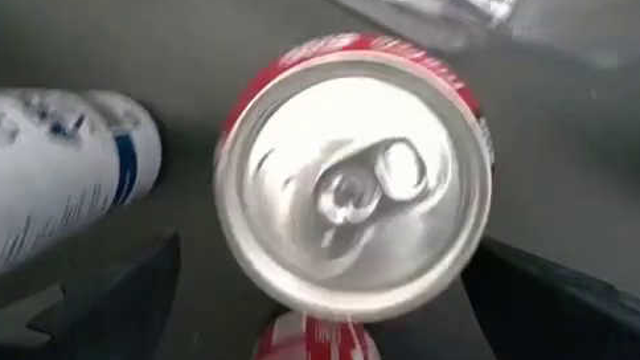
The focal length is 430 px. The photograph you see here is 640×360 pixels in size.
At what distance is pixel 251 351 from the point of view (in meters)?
0.236

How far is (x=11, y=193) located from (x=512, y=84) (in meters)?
0.204

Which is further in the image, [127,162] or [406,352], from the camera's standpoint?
[406,352]

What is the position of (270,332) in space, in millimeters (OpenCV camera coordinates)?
(-25, 75, 210)

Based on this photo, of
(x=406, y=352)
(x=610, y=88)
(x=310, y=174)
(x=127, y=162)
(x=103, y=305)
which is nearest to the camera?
(x=103, y=305)

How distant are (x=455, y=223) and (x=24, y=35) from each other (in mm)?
229

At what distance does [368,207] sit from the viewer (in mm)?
90

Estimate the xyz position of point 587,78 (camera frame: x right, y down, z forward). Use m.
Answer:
(0.122, -0.047, 0.206)

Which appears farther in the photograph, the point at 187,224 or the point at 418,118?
the point at 187,224

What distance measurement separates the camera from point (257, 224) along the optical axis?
0.092 m

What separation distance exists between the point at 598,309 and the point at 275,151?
0.062m

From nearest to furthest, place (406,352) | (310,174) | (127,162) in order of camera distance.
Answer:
(310,174) → (127,162) → (406,352)

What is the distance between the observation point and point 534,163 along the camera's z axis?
0.704 feet

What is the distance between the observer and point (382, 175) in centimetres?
8.9

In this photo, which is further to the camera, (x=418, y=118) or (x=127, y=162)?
(x=127, y=162)

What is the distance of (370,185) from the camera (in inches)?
3.51

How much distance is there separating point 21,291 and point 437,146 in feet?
0.828

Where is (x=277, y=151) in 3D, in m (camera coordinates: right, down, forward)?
(-0.009, -0.006, 0.089)

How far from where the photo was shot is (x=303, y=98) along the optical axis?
88mm

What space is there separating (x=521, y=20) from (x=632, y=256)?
0.127m

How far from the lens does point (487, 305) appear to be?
9.9cm

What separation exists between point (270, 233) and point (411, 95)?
1.60 inches

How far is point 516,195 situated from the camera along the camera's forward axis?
21.7cm
